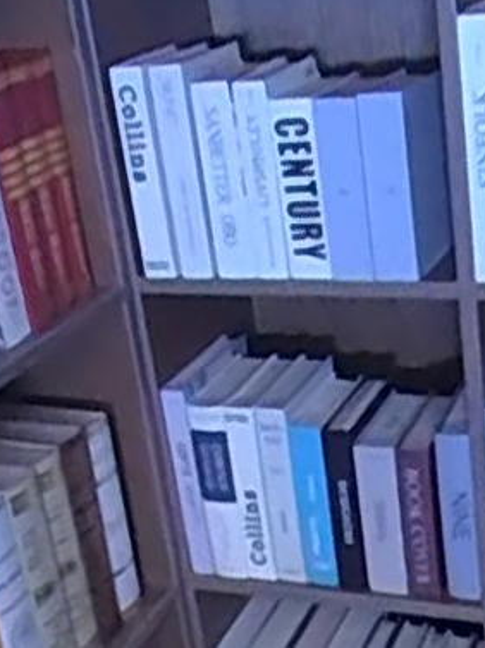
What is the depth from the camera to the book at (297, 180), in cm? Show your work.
Edge pixels: (297, 88), (304, 279)
Real size across the view: about 20.8 cm
Apparent size = sqrt((304 - 297)^2 + (279 - 88)^2) = 191 px
Focal length: about 1130 px
Depth = focal length * real size / apparent size = 1130 * 20.8 / 191 = 123.1 cm
